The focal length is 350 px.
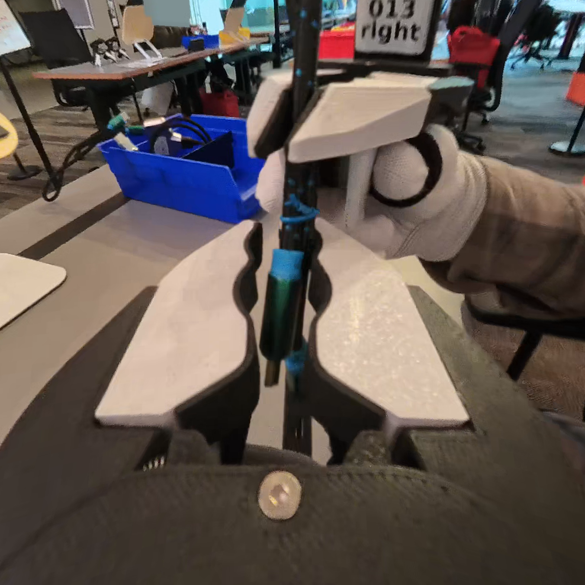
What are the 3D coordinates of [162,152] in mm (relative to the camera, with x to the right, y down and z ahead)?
(-252, -275, 636)

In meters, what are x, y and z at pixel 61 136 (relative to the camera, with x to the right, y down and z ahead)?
(-2.451, -1.669, 3.426)

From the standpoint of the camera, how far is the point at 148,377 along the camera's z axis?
0.233 feet

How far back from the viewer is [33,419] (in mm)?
64

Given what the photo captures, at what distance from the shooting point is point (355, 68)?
158 millimetres

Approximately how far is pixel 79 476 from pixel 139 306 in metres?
0.039

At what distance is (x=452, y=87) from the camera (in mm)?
121

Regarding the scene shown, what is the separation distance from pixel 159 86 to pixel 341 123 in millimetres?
3978

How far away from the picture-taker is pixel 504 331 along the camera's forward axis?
1.317 meters

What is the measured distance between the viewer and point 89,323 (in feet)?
1.298

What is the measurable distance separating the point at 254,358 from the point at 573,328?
0.360m

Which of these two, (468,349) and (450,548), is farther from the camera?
(468,349)

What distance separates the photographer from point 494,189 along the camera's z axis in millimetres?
232

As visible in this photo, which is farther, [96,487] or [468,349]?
[468,349]

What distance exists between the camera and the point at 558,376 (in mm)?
1182

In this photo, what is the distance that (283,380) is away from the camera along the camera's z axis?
0.334m

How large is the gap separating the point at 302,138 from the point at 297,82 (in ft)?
0.072

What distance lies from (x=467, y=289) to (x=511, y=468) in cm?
26.1

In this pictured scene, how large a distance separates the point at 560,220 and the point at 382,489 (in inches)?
10.87

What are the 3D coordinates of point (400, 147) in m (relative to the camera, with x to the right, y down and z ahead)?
(0.040, -0.056, 0.127)
